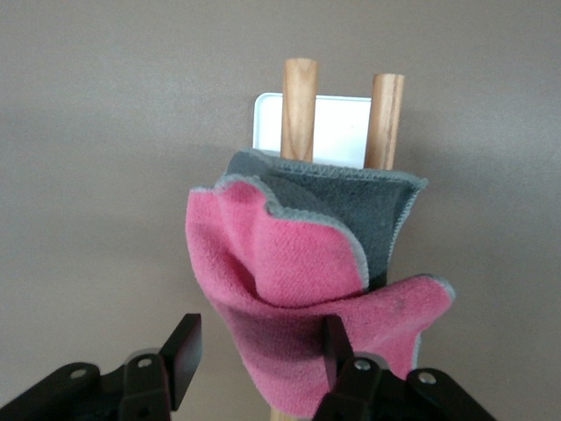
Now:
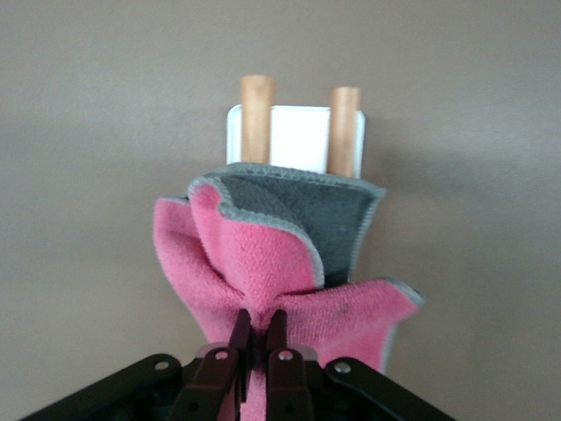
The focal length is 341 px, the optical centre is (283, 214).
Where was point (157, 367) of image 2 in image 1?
on the gripper
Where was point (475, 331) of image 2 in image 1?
[498, 330]
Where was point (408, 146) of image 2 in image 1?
[437, 138]
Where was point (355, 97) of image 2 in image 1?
[400, 85]
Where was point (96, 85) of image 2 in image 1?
[119, 70]
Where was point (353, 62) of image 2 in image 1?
[385, 51]
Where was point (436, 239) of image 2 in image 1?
[462, 234]
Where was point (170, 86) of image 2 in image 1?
[195, 72]
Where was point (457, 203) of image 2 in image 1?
[485, 199]
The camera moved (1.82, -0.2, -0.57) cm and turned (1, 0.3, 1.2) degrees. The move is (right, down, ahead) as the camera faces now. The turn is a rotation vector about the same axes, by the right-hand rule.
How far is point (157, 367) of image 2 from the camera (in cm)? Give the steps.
In image 1: it moves with the camera, so can't triangulate
Depth ≈ 10.9 cm
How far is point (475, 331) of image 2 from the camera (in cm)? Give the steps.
In image 1: (498, 330)
Lens distortion: small
With the camera's turn undone = (498, 330) rotated by (-1, -0.3, -1.2) degrees = (499, 332)
Shift in x = 499 − 475 = 24 px
Pixels from centre = 499 − 283 = 216 px
Depth = (focal length × move right − pixels from centre × move ahead) ÷ shift = (341 × 1.82 − 216 × (-0.57)) ÷ 24 = (620.62 − (-123.12)) ÷ 24 = 743.74 ÷ 24 = 31.0 cm
